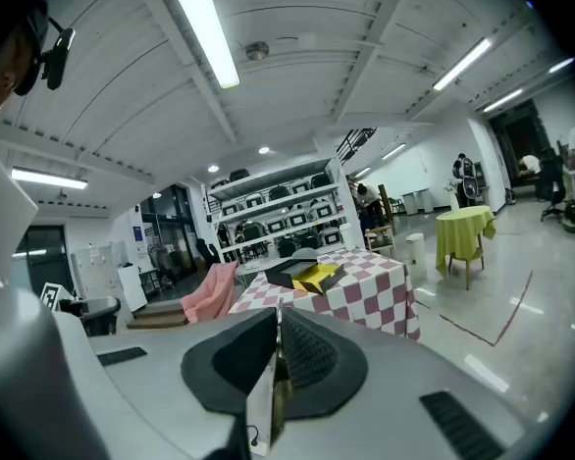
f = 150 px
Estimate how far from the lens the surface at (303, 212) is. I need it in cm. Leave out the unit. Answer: 216.7
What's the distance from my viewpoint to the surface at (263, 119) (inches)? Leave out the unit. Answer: 86.1
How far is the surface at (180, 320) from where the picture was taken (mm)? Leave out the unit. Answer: 1866
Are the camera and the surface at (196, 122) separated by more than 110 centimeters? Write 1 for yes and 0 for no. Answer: 1
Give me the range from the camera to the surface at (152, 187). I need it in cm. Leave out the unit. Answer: 244.0
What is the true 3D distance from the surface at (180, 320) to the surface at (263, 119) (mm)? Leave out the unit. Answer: 3691
